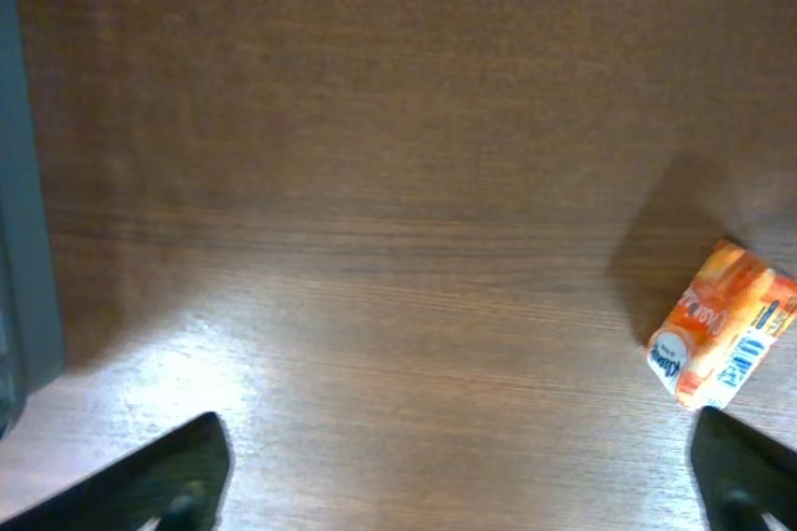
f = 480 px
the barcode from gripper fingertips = 17.1 cm
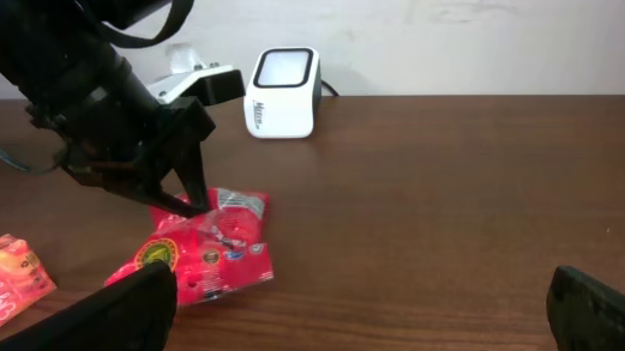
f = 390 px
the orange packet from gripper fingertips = 32.3 cm
